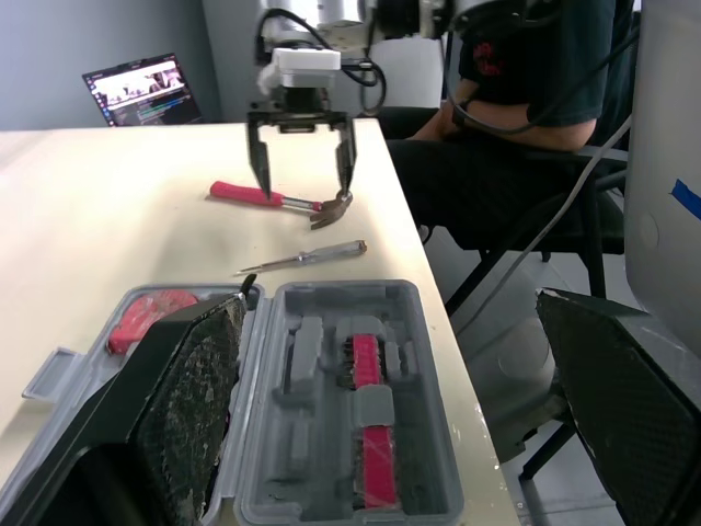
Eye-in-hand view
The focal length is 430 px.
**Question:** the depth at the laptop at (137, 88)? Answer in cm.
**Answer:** roughly 89.2 cm

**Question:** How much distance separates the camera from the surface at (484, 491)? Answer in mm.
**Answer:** roughly 236 mm

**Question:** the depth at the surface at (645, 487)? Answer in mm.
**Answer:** roughly 66 mm

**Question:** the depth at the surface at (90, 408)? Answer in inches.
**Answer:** roughly 2.4 in

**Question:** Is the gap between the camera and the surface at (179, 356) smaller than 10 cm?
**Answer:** yes

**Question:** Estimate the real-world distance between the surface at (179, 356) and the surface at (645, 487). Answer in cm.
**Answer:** roughly 7.5 cm

